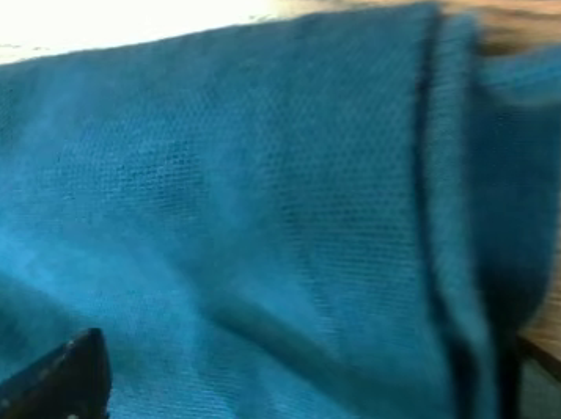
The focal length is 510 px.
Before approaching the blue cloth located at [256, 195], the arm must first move 7 mm to the left and 38 mm up.
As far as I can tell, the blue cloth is 72 mm from the camera.
